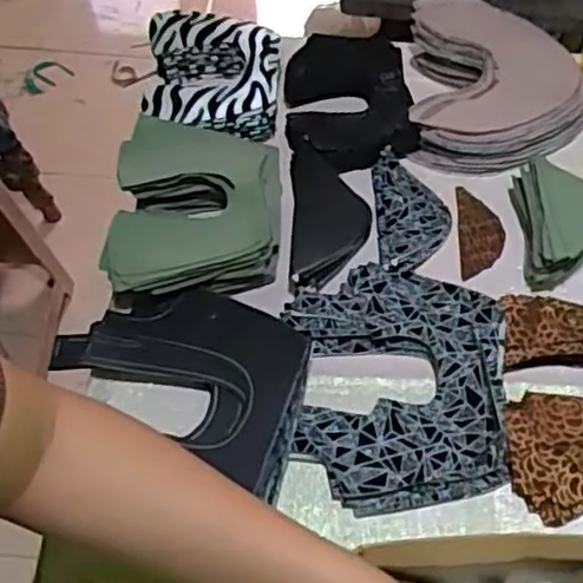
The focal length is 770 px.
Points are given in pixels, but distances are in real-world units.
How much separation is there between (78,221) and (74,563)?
1.166 metres

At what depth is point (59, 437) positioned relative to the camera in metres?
0.389

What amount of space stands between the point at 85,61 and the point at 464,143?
1.382 m

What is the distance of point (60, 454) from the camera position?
38.8 centimetres

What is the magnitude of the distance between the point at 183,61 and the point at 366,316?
359 mm

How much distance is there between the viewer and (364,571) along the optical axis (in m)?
0.388

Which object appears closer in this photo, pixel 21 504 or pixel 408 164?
pixel 21 504

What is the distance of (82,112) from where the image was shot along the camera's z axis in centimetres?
180.3

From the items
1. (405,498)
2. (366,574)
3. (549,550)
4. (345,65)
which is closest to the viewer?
(366,574)

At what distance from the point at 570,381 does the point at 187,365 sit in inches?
12.80

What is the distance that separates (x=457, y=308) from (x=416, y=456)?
13.6 cm

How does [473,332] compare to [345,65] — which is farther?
[345,65]

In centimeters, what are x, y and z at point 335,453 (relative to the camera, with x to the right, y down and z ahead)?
(3.4, 12.3, 59.1)

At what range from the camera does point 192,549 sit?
0.395m

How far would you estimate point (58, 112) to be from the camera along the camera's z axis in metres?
1.807

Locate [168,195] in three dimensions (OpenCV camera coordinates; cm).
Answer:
(-11.4, -9.0, 71.6)

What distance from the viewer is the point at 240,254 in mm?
656

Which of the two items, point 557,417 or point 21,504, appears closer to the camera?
point 21,504

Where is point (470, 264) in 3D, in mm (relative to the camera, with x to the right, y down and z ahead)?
(165, -25, 698)

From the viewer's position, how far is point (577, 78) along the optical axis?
0.754 m

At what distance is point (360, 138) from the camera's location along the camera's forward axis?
763mm

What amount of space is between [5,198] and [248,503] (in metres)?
1.014

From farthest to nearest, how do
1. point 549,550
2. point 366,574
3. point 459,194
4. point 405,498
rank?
point 459,194
point 405,498
point 549,550
point 366,574
